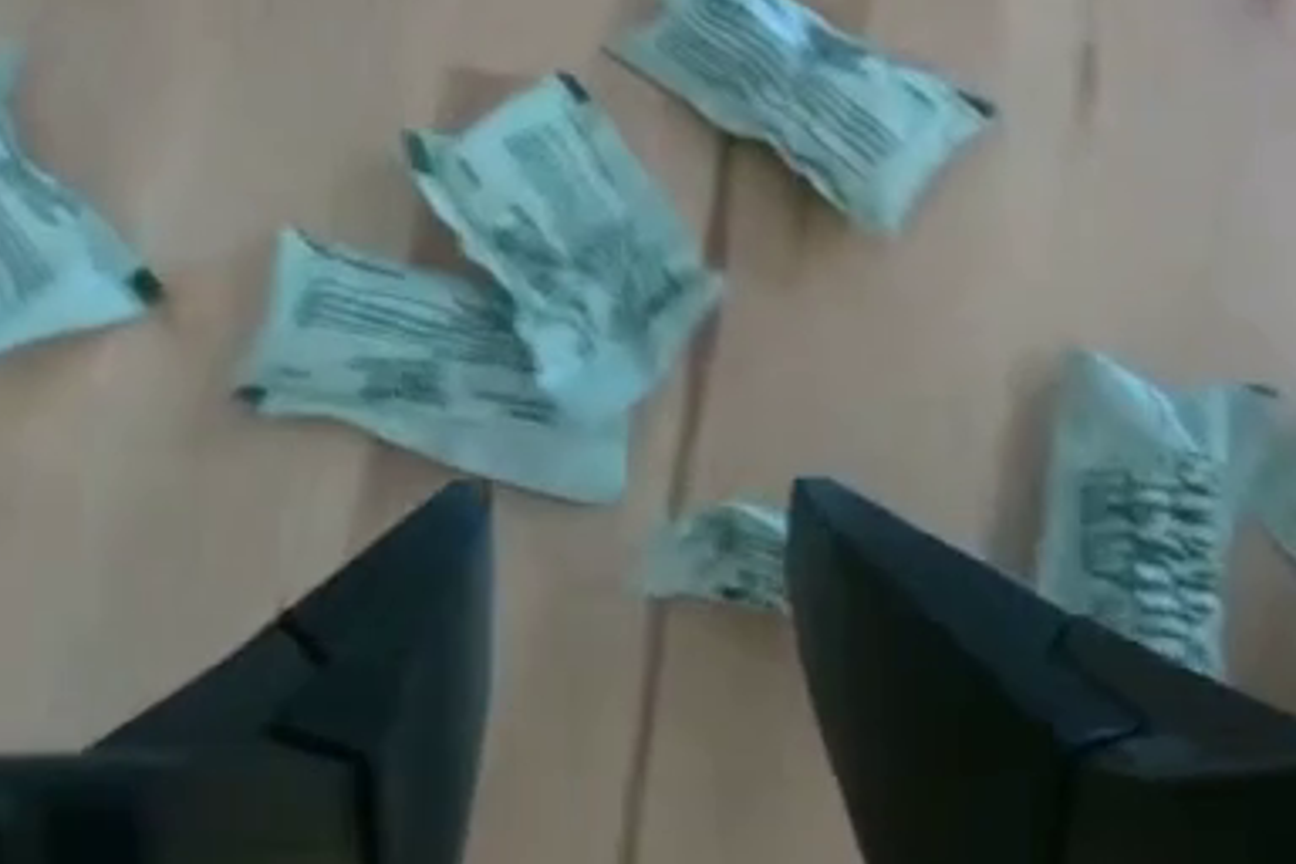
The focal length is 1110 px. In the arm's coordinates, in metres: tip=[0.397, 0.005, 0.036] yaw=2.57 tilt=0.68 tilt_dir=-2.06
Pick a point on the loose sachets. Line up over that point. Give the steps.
Loose sachets: pixel (470, 308)
Where the gripper would land: (655, 589)
Error right in the image ≈ -0.026 m
Error up in the image ≈ 0.039 m
Image right, in the arm's axes = (cos(yaw), sin(yaw)) = (cos(2.57), sin(2.57)) = (-0.841, 0.541)
Image up, in the arm's axes = (-sin(yaw), cos(yaw)) = (-0.541, -0.841)
Move = error right × image right + error up × image up = -0.026 × (-0.841, 0.541) + 0.039 × (-0.541, -0.841) = (0.001, -0.047) m
Goal = tip + move = (0.397, 0.005) + (0.001, -0.047) = (0.398, -0.042) m
Distance to move = √(0.001² + (-0.047)²) = 0.047 m
Lined up before moving (within 0.02 m)? 0.047 ≥ 0.02, so no
